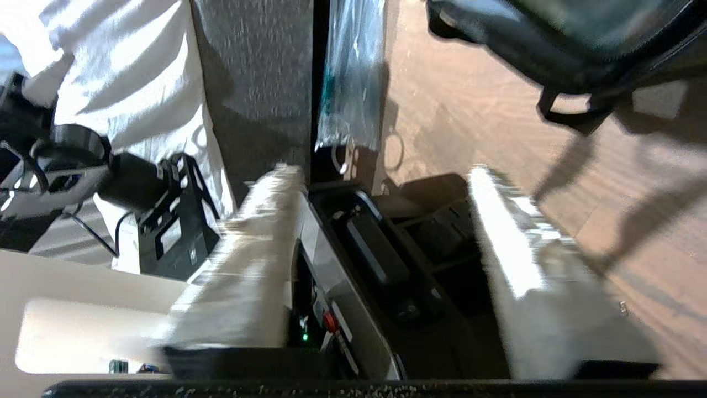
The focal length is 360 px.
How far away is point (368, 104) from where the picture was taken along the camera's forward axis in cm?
72.3

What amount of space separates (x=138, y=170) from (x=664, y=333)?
0.670 m

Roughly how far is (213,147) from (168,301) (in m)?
0.457

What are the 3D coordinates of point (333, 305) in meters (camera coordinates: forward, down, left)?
(0.409, 0.117, 0.025)

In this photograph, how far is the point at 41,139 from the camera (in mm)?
438

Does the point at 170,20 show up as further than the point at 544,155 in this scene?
Yes

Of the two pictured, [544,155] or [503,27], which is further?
[544,155]

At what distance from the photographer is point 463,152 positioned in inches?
21.23

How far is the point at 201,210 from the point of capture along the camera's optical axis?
51.3cm

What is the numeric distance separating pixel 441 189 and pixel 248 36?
1.453 feet

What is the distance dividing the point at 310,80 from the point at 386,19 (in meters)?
0.203

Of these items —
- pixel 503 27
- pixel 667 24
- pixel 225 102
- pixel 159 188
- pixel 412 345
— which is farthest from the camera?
pixel 225 102

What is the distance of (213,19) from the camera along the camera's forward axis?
0.606 meters

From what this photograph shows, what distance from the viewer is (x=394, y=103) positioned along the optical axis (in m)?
0.680

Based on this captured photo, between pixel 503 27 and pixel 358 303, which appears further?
pixel 358 303

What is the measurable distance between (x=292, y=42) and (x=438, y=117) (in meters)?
0.330

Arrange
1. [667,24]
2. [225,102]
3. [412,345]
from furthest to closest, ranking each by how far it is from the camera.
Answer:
[225,102] → [412,345] → [667,24]

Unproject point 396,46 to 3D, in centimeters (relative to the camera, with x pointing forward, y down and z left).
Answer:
(63.5, -28.1, -7.6)

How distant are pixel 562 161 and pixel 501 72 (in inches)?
5.42

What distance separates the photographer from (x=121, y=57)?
1.921 ft

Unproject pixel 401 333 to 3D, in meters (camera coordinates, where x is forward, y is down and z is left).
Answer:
(0.320, 0.117, -0.042)

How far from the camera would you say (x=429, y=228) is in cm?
45.0

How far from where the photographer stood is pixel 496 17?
24.8 centimetres
